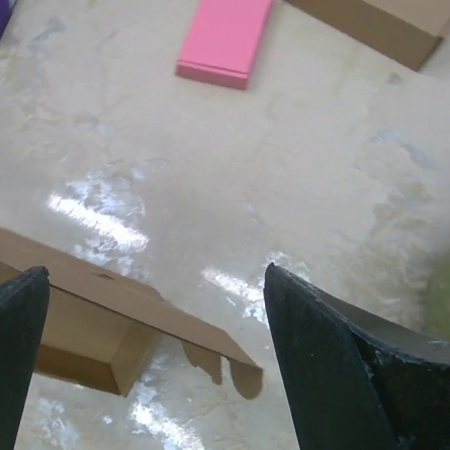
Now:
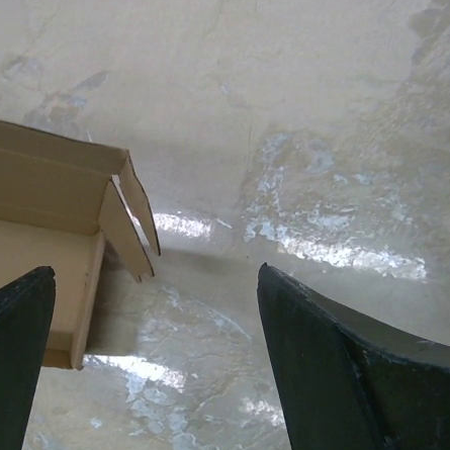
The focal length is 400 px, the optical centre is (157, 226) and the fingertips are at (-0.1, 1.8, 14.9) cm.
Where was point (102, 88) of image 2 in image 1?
[159, 171]
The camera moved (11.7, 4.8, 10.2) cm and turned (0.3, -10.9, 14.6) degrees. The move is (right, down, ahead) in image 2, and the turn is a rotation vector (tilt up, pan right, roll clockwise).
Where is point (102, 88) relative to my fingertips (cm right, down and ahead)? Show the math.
In image 1: (159, 171)
Lens distortion: small
Without the rotation = (159, 171) rotated by (-0.3, 10.9, -14.6) degrees = (221, 164)
Shift in x = 221 − 102 = 119 px
Pixels from centre = 221 − 157 = 64 px
Depth = (focal length × move right − pixels from centre × move ahead) / shift = (400 × 11.7 − 64 × 10.2) / 119 = (4680 − 652.8) / 119 = 4027.2 / 119 = 33.8 cm
Right of the camera = (x − centre x) × depth / focal length = (102 − 157) × 33.8 / 400 = -4.6 cm
Down from the camera = (y − centre y) × depth / focal length = (88 − 226) × 33.8 / 400 = -11.7 cm
Offset = (right, down, depth) − fingertips = (-4.6, -11.7, 33.8) − (-0.1, 1.8, 14.9) = (-4.5, -13.5, 18.9) cm
Would the fingertips close on that exact spot? no
